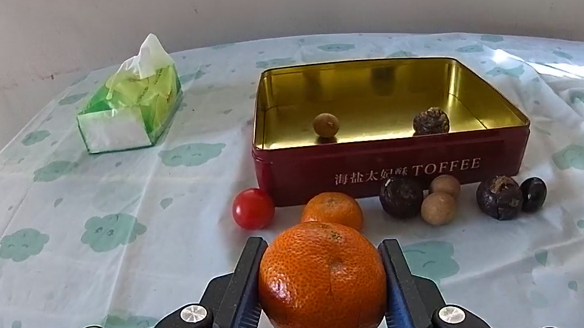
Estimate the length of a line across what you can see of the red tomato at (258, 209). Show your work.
Real size ≈ 3.1 cm
Edges: (231, 209), (275, 209)
Apparent size = 275 - 231 = 44 px
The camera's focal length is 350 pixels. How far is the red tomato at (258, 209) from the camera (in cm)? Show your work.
Depth = focal length · real size / apparent size = 350 · 3.1 / 44 = 24.7 cm
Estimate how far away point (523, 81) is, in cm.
44.5
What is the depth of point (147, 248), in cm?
23.5
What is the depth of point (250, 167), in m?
0.318
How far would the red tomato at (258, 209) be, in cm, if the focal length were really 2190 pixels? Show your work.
Depth = focal length · real size / apparent size = 2190 · 3.1 / 44 = 154.3 cm
